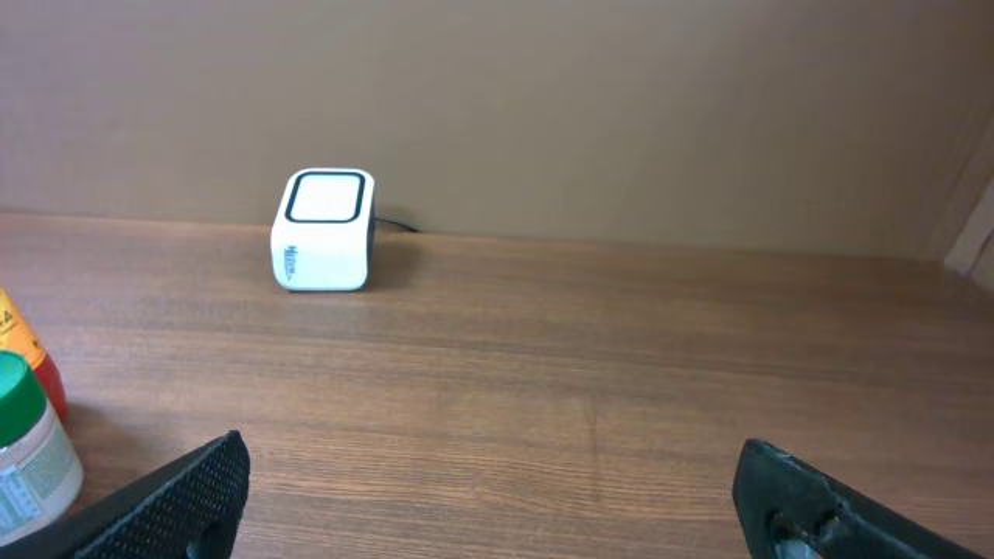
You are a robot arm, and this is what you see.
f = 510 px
The white scanner — how wide is it in reality in millimetres? Just the number.
94
